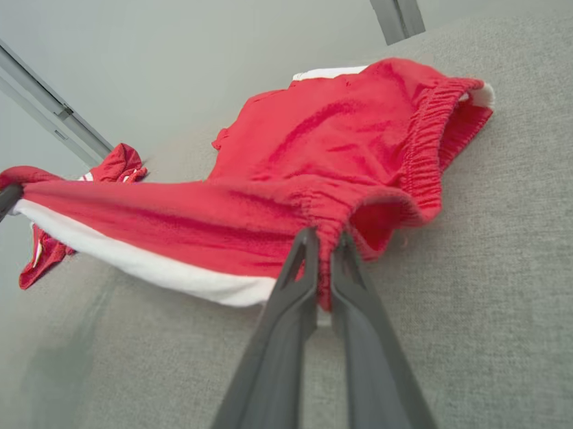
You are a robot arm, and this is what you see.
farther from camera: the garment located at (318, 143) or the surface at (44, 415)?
the surface at (44, 415)
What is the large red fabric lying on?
It is lying on a grey, fabric-like surface.
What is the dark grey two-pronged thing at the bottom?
It is a gripper, with its two fingers reaching into view.
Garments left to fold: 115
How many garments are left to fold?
There are 115 garments left to fold.
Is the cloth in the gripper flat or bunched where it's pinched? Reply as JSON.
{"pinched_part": "bunched"}
